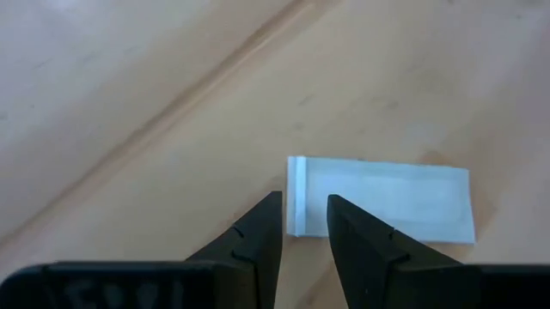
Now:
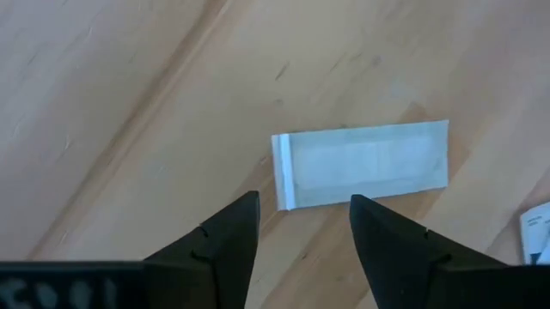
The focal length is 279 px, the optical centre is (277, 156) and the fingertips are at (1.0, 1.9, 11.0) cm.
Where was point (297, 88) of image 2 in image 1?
[318, 117]
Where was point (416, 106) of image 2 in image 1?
[434, 152]
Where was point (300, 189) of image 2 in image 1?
[311, 215]
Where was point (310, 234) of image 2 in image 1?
[318, 272]
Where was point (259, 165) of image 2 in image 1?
[270, 184]
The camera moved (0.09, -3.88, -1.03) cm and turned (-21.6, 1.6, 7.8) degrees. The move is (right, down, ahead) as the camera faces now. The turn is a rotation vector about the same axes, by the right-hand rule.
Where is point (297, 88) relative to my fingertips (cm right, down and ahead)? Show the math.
Same point in image 1: (318, 117)
Lens distortion: small
Without the rotation = (318, 117) rotated by (21.6, -1.6, -7.8) degrees = (301, -7)
Disparity in y = -7 − 88 = -95 px
Pixels from centre = -7 − 156 = -163 px
Depth = (focal length × move down − pixels from centre × move ahead) / disparity = (279 × (-3.88) − (-163) × (-1.03)) / (-95) = (-1082.52 − 167.89) / (-95) = -1250.41 / (-95) = 13.2 cm
Right of the camera = (x − centre x) × depth / focal length = (297 − 277) × 13.2 / 279 = 0.9 cm
Down from the camera = (y − centre y) × depth / focal length = (88 − 156) × 13.2 / 279 = -3.2 cm
Offset = (right, down, depth) − fingertips = (0.9, -3.2, 13.2) − (1.0, 1.9, 11.0) = (-0.1, -5.1, 2.2) cm
Between the fingers? no
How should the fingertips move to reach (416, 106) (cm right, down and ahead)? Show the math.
Same point in image 1: (434, 152)
Lens distortion: small
Without the rotation = (434, 152) rotated by (21.6, -1.6, -7.8) degrees = (429, 19)
Disparity in y = 19 − 106 = -87 px
Pixels from centre = 19 − 156 = -137 px
Depth = (focal length × move down − pixels from centre × move ahead) / disparity = (279 × (-3.88) − (-137) × (-1.03)) / (-87) = (-1082.52 − 141.11) / (-87) = -1223.63 / (-87) = 14.1 cm
Right of the camera = (x − centre x) × depth / focal length = (416 − 277) × 14.1 / 279 = 7.0 cm
Down from the camera = (y − centre y) × depth / focal length = (106 − 156) × 14.1 / 279 = -2.5 cm
Offset = (right, down, depth) − fingertips = (7.0, -2.5, 14.1) − (1.0, 1.9, 11.0) = (6.0, -4.4, 3.1) cm
Between the fingers? no
